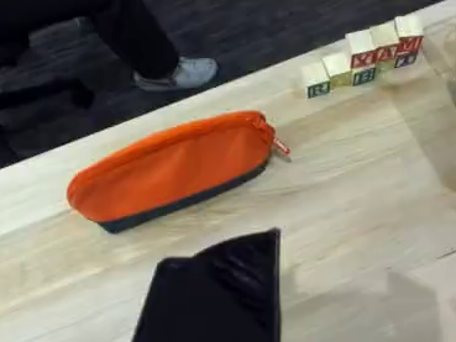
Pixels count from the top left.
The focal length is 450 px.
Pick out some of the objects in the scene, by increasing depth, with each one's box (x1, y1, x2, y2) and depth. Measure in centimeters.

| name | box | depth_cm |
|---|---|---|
| orange pencil case | [67, 111, 284, 233] | 48.9 |
| wooden letter block | [346, 30, 377, 69] | 53.3 |
| wooden letter block | [369, 21, 400, 70] | 53.9 |
| wooden letter block | [395, 14, 424, 56] | 54.1 |
| wooden letter block | [302, 63, 331, 99] | 56.1 |
| wooden letter block | [323, 53, 352, 90] | 56.2 |
| wooden letter block | [353, 67, 377, 86] | 57.1 |
| wooden letter block | [377, 58, 397, 74] | 57.5 |
| wooden letter block | [394, 52, 419, 68] | 58.0 |
| gray shoe | [135, 57, 219, 91] | 153.2 |

